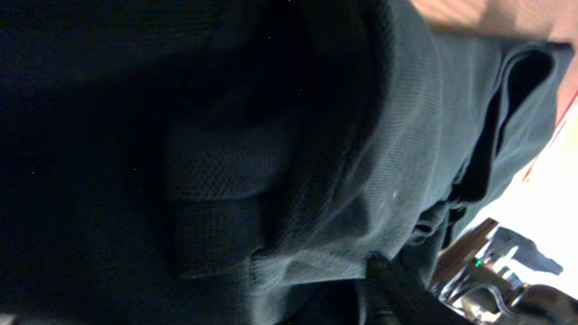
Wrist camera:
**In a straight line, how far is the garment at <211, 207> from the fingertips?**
About 1.5 in.

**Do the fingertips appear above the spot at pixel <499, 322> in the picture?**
Yes.

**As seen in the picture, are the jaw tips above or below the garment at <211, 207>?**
Below.

